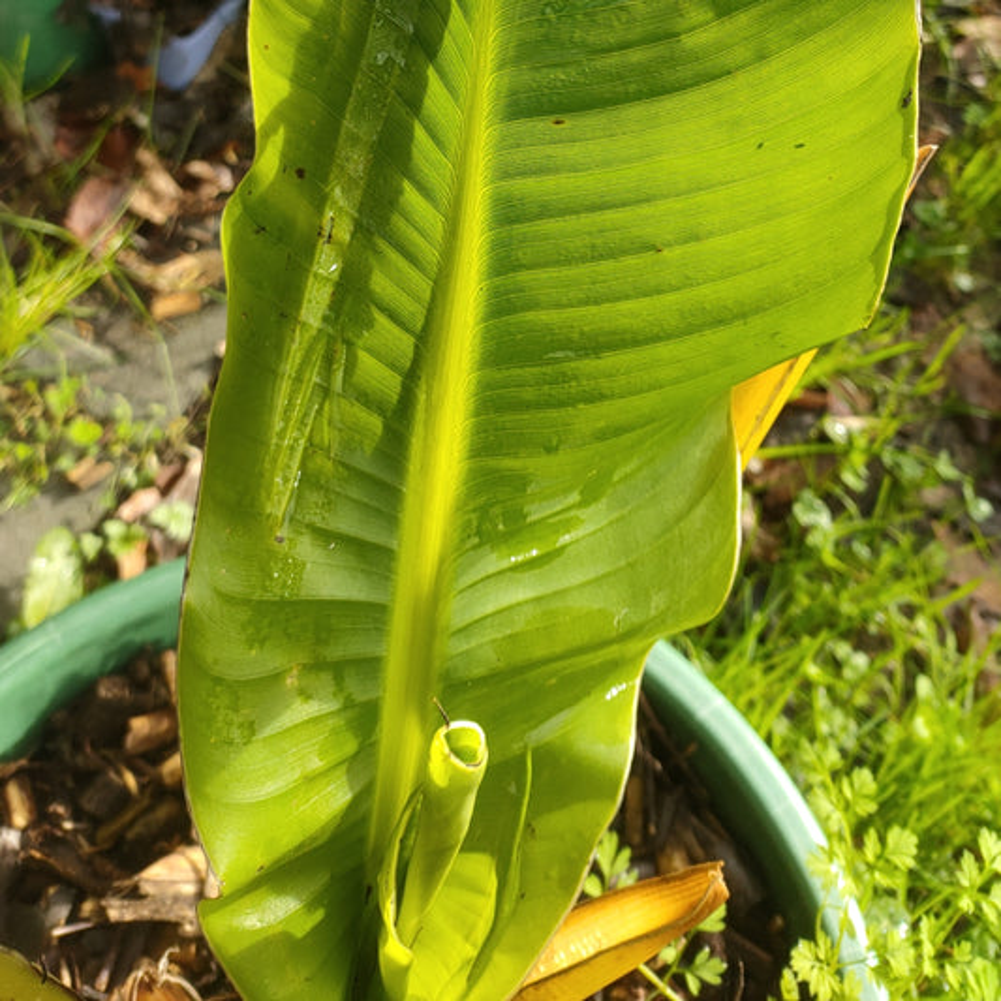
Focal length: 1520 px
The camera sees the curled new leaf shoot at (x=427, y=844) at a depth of 0.517 m.
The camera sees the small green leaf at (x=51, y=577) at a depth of 0.927 m.
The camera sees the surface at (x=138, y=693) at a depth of 0.743 m.
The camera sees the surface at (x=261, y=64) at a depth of 0.483 m.
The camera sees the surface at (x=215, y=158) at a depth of 1.144 m.
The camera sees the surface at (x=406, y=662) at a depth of 0.573 m.
